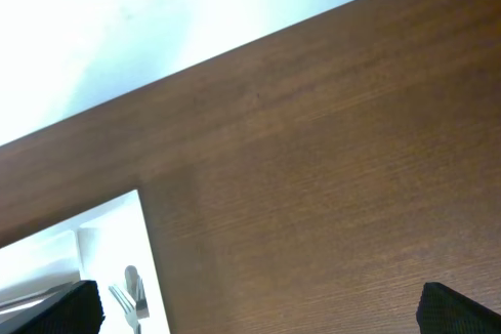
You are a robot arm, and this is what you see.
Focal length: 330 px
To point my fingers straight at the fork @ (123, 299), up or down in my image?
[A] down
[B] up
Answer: A
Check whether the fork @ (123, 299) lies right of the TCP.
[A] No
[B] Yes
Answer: A
